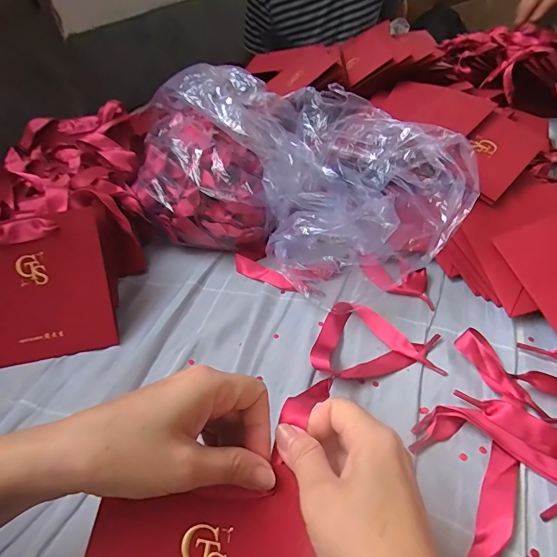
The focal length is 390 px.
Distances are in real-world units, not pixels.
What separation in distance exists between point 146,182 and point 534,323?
1.501 ft

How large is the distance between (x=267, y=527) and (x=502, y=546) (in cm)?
14.4

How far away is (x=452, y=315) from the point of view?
0.387 m

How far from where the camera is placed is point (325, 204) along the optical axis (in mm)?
411

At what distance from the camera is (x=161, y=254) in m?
0.502

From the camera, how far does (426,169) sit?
421 mm

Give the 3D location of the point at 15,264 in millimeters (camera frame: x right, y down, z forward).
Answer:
(-253, -13, 378)

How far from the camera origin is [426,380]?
33.4 centimetres

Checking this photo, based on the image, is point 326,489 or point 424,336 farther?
point 424,336

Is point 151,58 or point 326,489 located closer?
point 326,489

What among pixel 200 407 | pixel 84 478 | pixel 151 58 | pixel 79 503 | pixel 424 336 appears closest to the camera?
pixel 84 478

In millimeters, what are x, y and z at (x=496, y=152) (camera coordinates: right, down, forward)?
(248, -143, 445)

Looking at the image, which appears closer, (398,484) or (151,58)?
(398,484)

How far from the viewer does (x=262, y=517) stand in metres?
0.219

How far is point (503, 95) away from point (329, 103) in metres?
0.420

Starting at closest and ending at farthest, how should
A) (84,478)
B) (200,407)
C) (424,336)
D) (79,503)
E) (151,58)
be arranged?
(84,478), (200,407), (79,503), (424,336), (151,58)

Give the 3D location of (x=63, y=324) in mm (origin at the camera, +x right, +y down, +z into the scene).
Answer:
(-211, 45, 383)

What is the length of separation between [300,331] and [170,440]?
0.694ft

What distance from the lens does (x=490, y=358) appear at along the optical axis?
326mm

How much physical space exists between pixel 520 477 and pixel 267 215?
0.329 meters

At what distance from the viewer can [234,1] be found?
139.8 centimetres

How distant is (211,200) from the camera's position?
1.439ft

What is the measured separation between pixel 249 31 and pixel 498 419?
128.0cm
